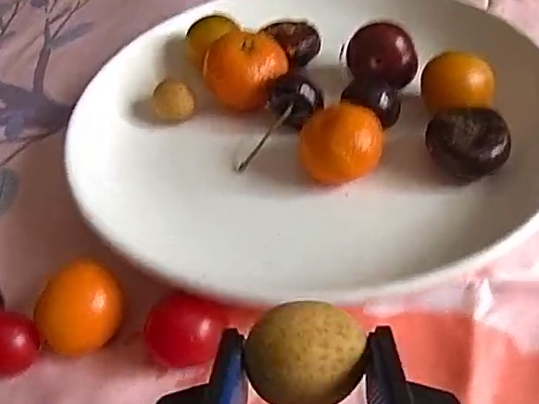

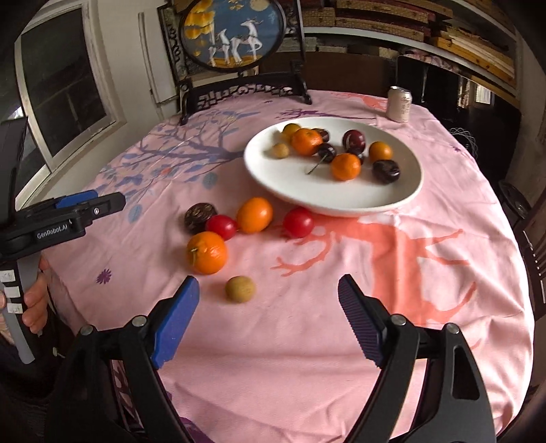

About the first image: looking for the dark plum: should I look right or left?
right
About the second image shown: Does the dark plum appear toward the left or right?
right
